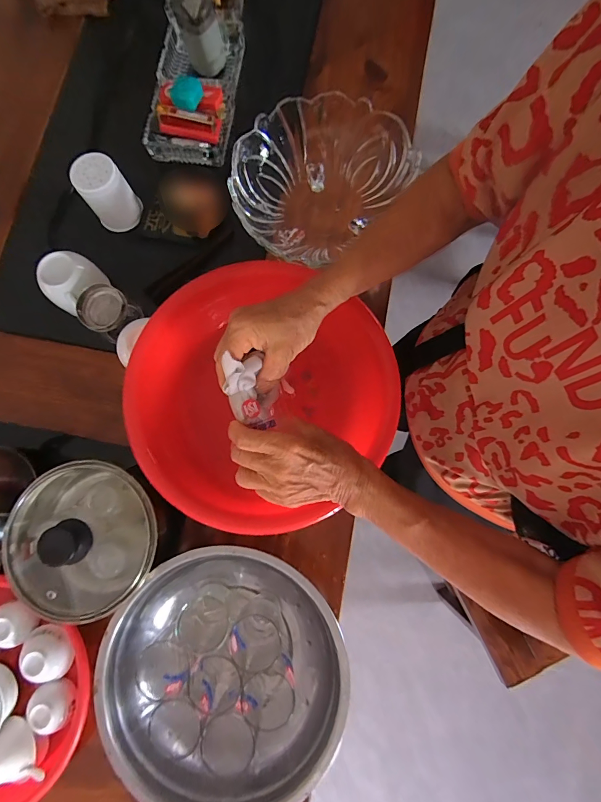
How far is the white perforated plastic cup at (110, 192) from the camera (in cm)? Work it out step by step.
Edges: (79, 156), (135, 227)
Real size ≈ 13.1 cm
Apparent size = √((135 - 79)² + (227 - 156)²) = 90 px
Focal length ≈ 360 px
Distance from the camera = focal length × real size / apparent size = 360 × 13.1 / 90 = 52.4 cm
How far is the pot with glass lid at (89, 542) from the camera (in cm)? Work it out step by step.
Edges: (79, 460), (79, 625)
Real size ≈ 18.8 cm
Apparent size = 625 - 460 = 165 px
Distance from the camera = focal length × real size / apparent size = 360 × 18.8 / 165 = 41.0 cm
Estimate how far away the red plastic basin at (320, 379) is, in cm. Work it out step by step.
Edges: (121, 398), (401, 398)
Real size ≈ 34.7 cm
Apparent size = 401 - 121 = 280 px
Distance from the camera = focal length × real size / apparent size = 360 × 34.7 / 280 = 44.6 cm
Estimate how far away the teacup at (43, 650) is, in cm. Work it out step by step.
Edges: (45, 624), (45, 683)
Real size ≈ 7.0 cm
Apparent size = 683 - 624 = 59 px
Distance from the camera = focal length × real size / apparent size = 360 × 7.0 / 59 = 42.7 cm
